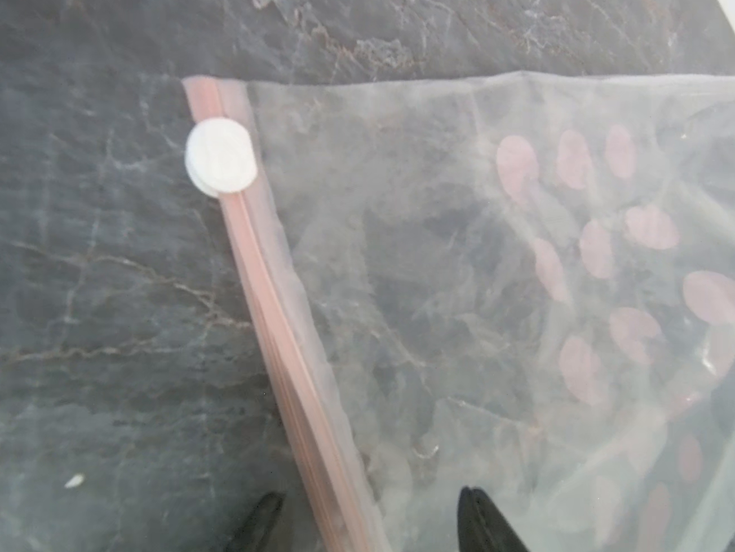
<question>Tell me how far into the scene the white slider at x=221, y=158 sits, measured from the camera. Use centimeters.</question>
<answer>9.3 cm</answer>
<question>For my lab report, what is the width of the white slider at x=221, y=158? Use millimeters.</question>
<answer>16 mm</answer>
